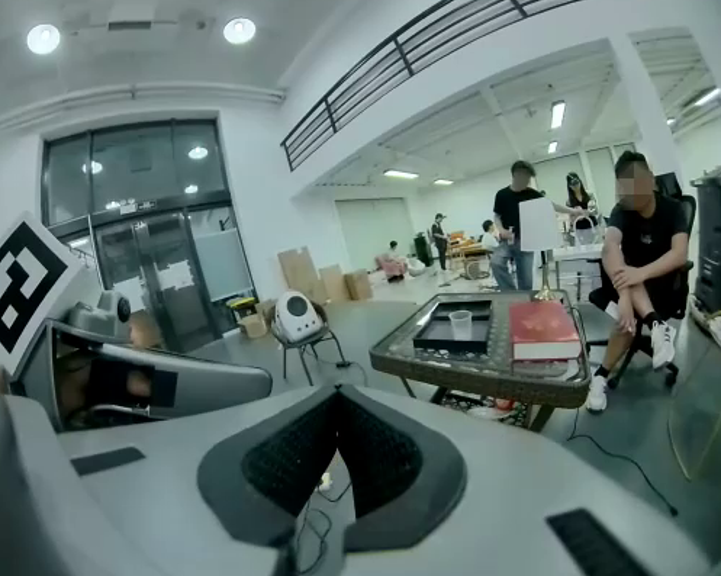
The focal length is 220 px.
**Question:** Tell me if the surface at <515, 253> is farther away than the surface at <174, 318>. Answer in JSON.
**Answer:** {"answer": false}

**Question:** Tell me if the surface at <473, 240> is farther away than the surface at <393, 171>. Answer in JSON.
**Answer:** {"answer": true}

**Question:** Tell me if the surface at <269, 182> is farther away than the surface at <357, 132>. Answer in JSON.
**Answer:** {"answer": true}

**Question:** depth from camera for the surface at <253, 202>
(Unit: feet) Answer in JSON.
**Answer:** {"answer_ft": 12.3}

**Question:** Using depth, how far is the surface at <473, 240> from the surface at <357, 132>? (Unit: feet) Answer in JSON.
**Answer:** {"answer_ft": 14.4}

